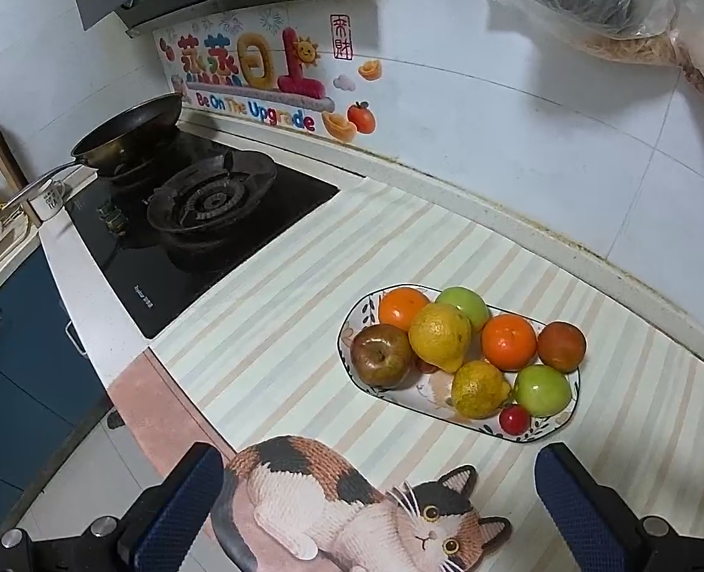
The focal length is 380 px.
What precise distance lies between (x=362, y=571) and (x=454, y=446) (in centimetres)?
15.8

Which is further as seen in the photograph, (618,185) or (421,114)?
(421,114)

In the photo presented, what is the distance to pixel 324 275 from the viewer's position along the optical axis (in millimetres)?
529

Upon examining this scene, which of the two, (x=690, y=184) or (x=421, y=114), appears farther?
(x=421, y=114)

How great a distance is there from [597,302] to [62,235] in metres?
1.090

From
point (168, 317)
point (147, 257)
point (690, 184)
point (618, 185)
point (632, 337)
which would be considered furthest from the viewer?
point (147, 257)

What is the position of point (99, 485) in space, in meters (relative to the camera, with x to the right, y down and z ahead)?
(-0.964, 0.697, 1.051)

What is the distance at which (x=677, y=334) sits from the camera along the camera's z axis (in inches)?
15.34

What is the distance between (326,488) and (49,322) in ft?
3.574

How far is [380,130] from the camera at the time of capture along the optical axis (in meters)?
0.603

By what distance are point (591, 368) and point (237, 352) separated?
0.440 metres

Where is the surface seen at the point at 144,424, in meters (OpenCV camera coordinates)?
(-0.261, 0.162, 0.402)

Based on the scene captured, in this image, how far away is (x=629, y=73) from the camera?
27.8cm

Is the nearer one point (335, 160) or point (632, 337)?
point (632, 337)

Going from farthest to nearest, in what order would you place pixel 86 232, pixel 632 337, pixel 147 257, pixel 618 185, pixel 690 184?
1. pixel 86 232
2. pixel 147 257
3. pixel 632 337
4. pixel 618 185
5. pixel 690 184

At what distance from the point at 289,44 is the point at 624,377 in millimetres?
747

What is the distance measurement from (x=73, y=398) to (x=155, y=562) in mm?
1447

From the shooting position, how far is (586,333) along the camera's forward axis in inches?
16.68

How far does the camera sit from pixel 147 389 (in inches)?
17.09

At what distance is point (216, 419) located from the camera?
0.400 meters

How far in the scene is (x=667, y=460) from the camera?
29.6cm

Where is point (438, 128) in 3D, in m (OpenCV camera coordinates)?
(0.123, -0.236, 0.522)

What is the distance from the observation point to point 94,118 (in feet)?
2.856
